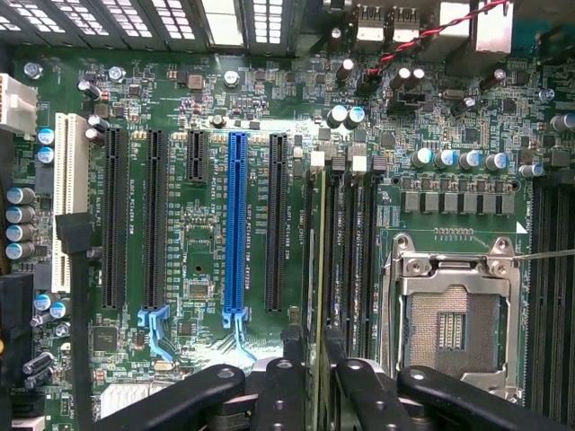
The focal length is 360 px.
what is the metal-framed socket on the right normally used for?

holding a computer's processor

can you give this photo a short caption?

a robot gripper reaches over a green circuit board full of slots and components.

What's the camera-distance offset of the open processor socket near (449, 324) beyond pixel (426, 384)? Give it in mm.

~99 mm

How far off is pixel (104, 47) from whoever took this picture? Give it in mm.

~179 mm

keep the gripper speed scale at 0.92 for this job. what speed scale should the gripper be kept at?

0.92

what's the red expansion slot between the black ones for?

there's no red slot there, it's blue

